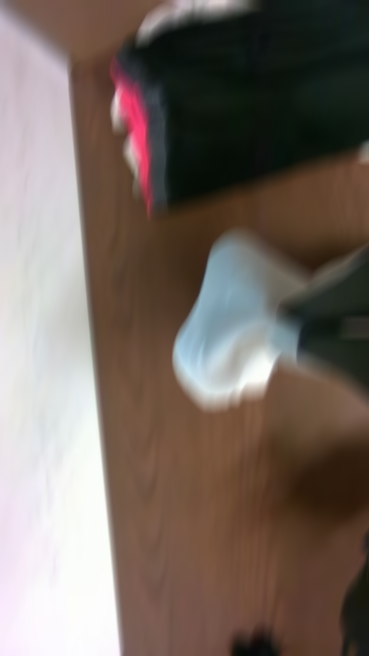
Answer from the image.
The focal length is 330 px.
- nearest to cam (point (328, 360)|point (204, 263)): point (328, 360)
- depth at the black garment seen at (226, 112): 0.52 meters
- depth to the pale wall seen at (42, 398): 0.58 meters
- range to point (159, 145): 0.58 meters
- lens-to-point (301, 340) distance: 0.08 meters
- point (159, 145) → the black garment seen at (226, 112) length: 0.12 meters
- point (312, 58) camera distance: 0.46 meters
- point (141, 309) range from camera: 0.64 meters
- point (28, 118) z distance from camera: 0.60 meters
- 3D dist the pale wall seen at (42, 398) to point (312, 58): 0.66 meters
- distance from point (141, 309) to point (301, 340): 0.58 meters
